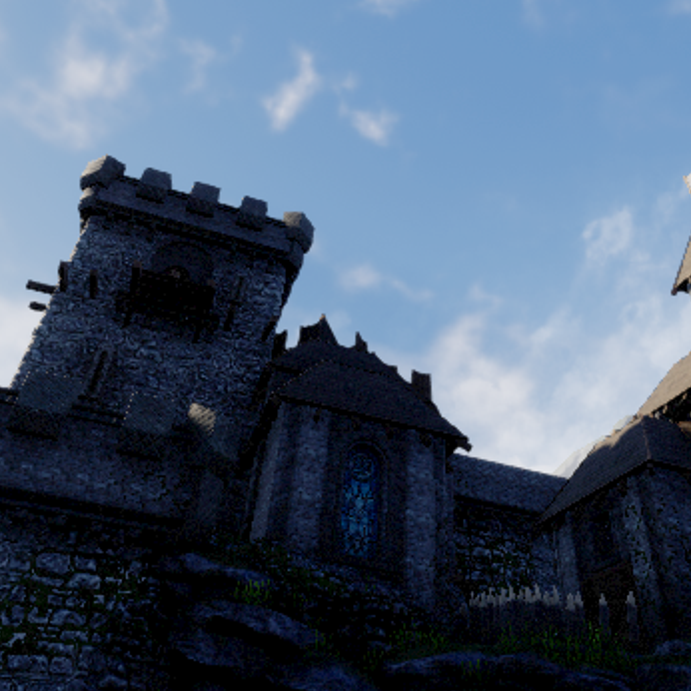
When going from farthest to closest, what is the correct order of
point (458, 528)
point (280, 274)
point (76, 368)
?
point (458, 528) → point (280, 274) → point (76, 368)

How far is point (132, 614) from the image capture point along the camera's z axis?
17.3 metres

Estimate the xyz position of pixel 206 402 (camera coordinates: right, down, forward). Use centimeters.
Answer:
(-587, 234, 2736)

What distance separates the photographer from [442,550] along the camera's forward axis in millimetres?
20970

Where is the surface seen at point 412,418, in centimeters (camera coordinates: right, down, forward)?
(240, 255, 2307)

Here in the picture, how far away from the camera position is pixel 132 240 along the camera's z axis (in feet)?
100

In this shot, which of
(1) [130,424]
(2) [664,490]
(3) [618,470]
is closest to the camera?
(1) [130,424]

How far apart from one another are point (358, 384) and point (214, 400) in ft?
22.7

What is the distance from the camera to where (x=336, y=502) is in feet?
67.6

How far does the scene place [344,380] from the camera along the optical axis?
953 inches

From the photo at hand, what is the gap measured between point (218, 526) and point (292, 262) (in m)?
13.7

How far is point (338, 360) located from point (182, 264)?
931 centimetres

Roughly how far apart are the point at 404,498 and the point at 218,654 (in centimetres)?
772

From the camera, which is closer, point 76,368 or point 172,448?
point 172,448

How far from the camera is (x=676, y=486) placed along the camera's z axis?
21510 mm

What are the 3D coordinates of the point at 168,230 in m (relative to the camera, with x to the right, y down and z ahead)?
(-8.71, -5.73, 31.27)

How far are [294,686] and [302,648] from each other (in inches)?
36.7

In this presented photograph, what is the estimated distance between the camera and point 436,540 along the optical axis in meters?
21.1

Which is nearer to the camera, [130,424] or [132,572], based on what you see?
[132,572]

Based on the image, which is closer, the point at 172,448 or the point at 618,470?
the point at 172,448

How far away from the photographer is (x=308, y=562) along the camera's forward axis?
752 inches

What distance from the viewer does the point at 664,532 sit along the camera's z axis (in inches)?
805

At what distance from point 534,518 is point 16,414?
93.5 ft
